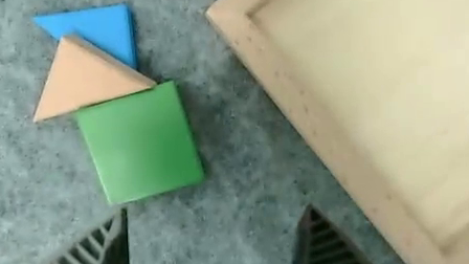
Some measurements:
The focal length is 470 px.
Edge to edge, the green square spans 3.0 centimeters.
